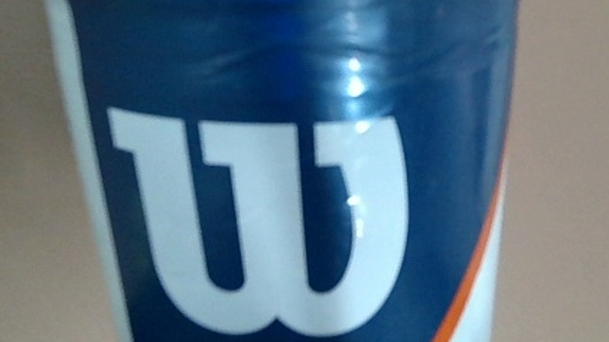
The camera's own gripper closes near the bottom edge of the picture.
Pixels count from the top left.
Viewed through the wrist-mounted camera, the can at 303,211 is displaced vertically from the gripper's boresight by 5.7 centimetres up.
